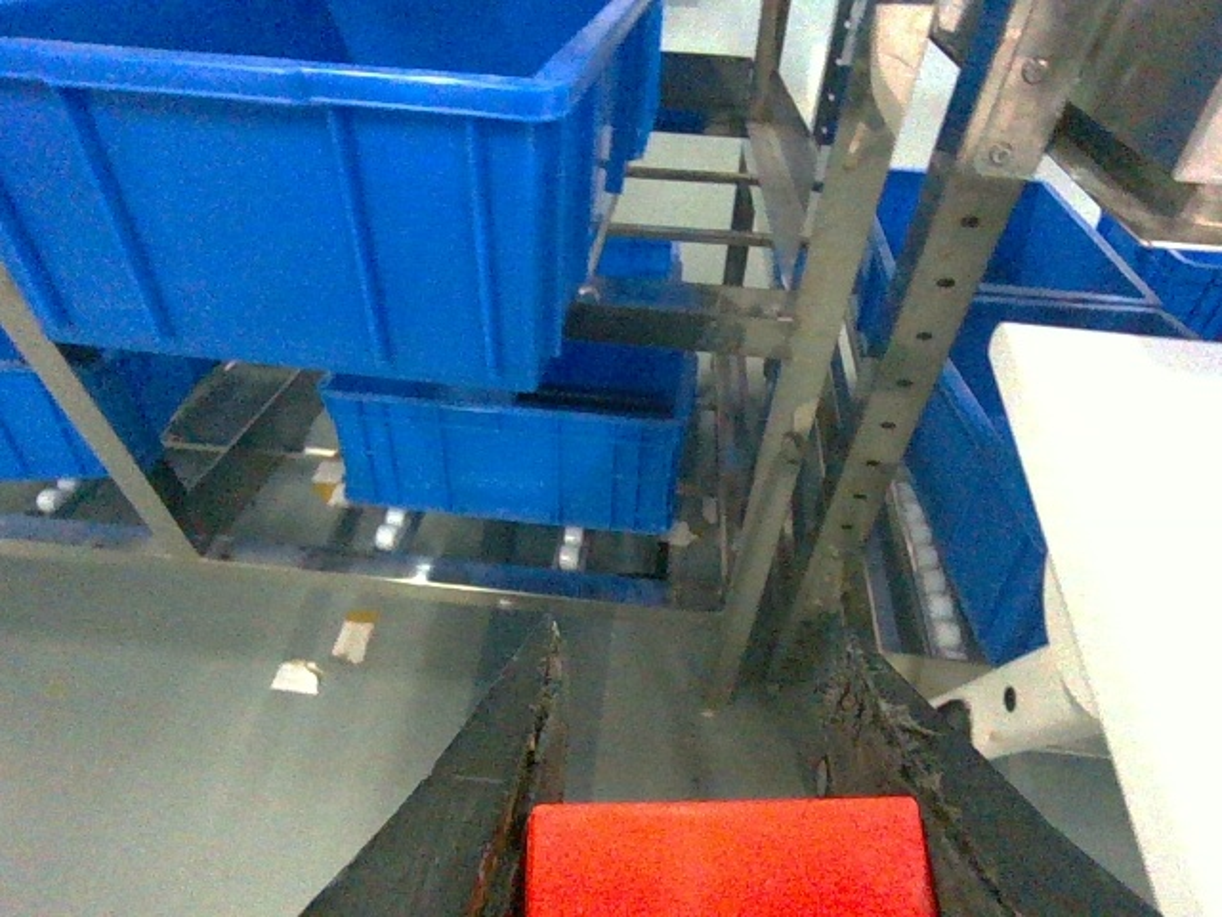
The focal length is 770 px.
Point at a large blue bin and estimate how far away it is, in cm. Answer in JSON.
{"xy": [346, 186], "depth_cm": 37.1}
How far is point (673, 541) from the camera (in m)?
1.257
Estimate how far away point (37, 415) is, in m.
0.919
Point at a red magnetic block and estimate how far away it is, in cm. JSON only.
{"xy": [795, 858], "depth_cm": 6.5}
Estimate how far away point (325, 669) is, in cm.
110.3
